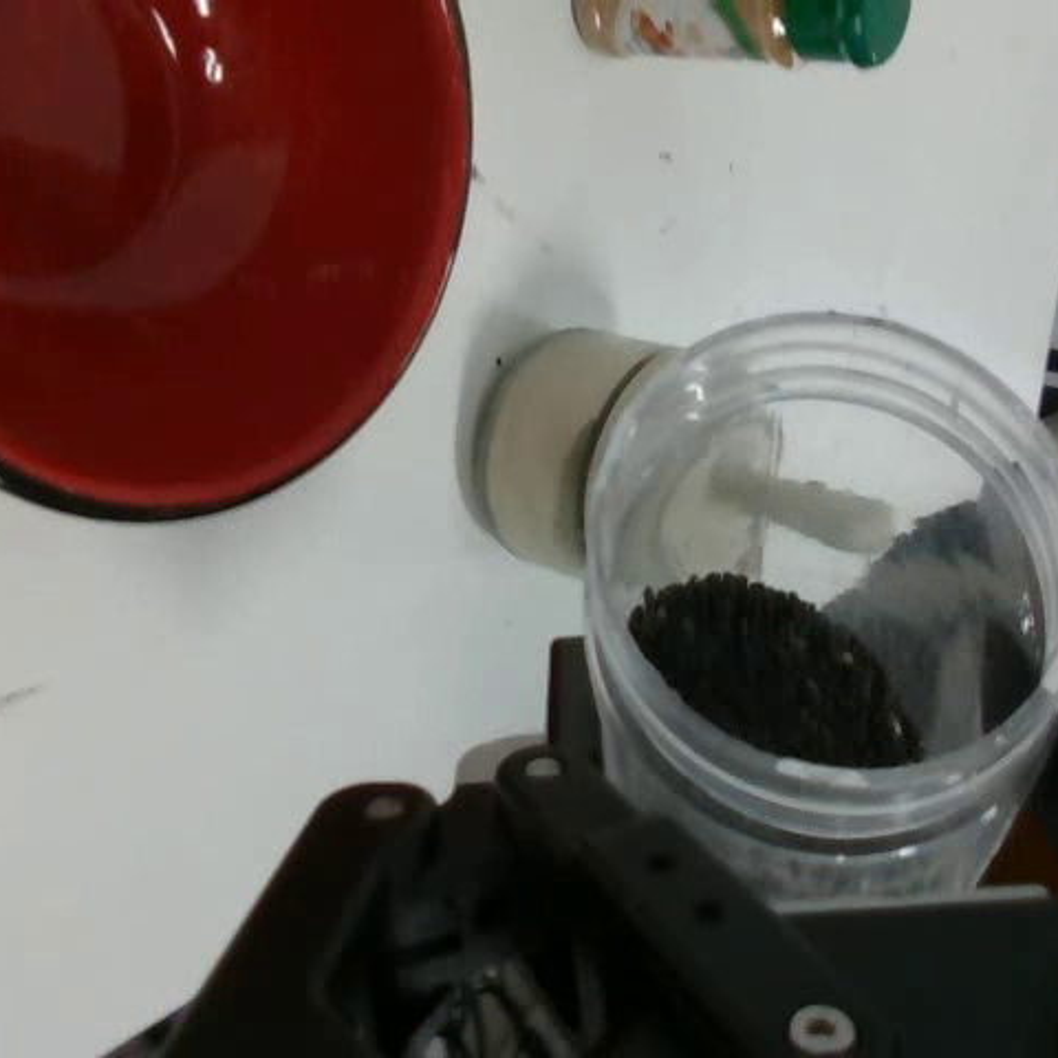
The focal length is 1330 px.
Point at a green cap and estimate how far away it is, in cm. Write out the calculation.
Location: (865, 42)
Endpoints: (787, 34), (902, 34)
Size in pixels = 902 − 787 = 115 px
Actual size ≈ 3.3 cm
Depth = focal length × actual size ÷ size in pixels = 1330 × 3.3 ÷ 115 = 38.2 cm
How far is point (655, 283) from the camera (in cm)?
50.5
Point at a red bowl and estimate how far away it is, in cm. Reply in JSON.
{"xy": [175, 214], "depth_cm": 32.2}
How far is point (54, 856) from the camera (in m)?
0.35
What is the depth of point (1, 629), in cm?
32.3
